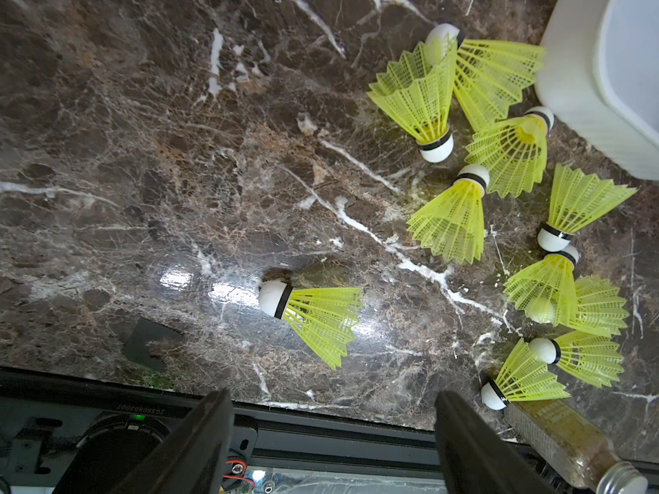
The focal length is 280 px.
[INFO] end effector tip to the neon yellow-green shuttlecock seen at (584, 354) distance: 14.2 in
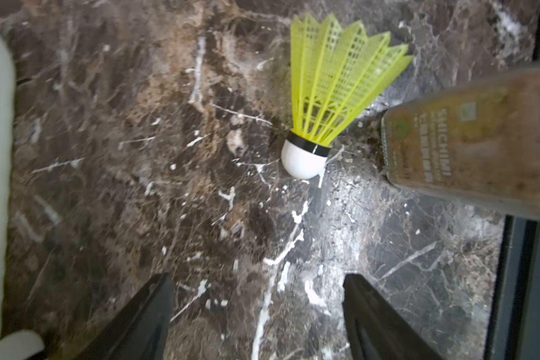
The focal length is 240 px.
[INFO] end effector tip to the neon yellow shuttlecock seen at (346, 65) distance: 3.8 in
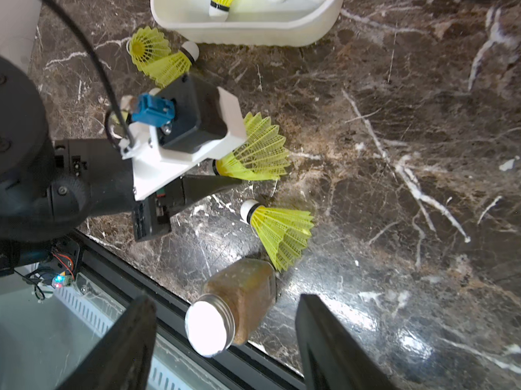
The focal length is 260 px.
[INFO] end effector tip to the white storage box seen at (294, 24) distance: 9.4 in
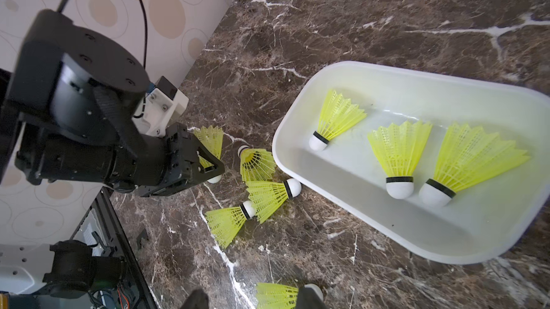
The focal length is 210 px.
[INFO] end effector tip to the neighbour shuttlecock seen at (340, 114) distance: 10.0 in
